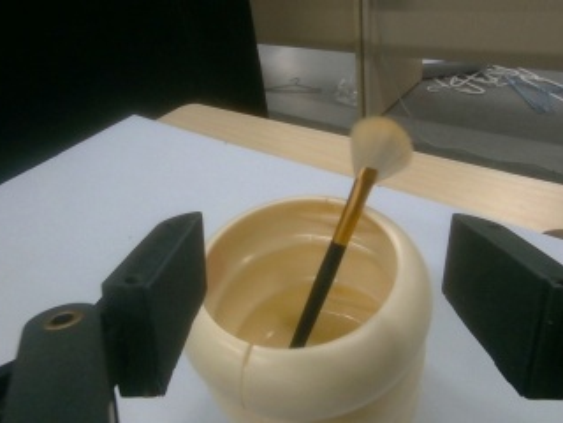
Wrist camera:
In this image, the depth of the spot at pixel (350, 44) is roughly 1.51m.
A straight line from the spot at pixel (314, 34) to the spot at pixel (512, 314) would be 1.66m long.
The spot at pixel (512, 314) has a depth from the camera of 0.08m.
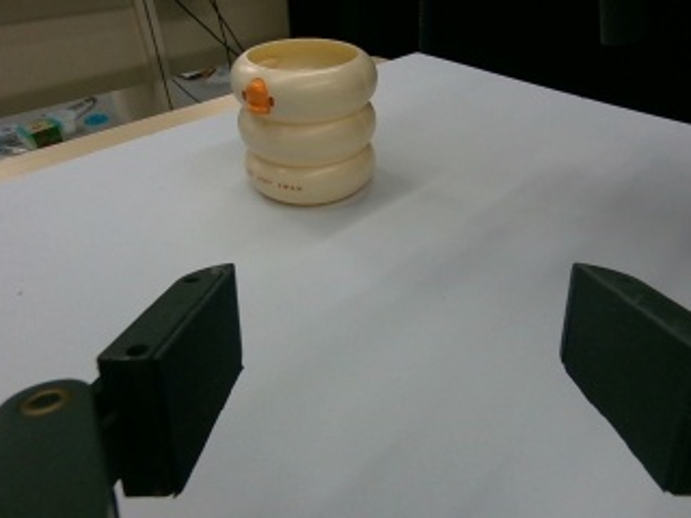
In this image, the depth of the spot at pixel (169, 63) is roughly 1.60m.
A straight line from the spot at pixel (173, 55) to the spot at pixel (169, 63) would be 0.03m long.
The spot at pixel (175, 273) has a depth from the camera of 0.30m.
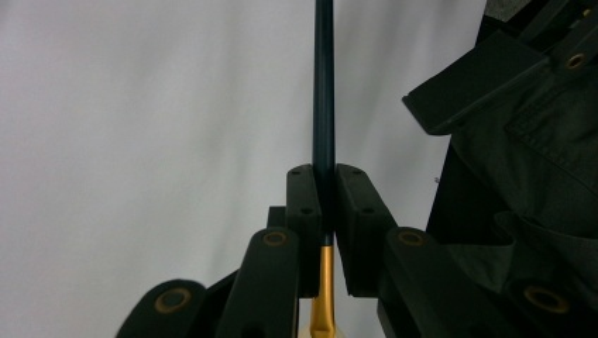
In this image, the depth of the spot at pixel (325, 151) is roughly 0.09m.
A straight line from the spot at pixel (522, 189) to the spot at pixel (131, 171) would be 0.26m long.
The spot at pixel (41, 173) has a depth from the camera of 0.15m.
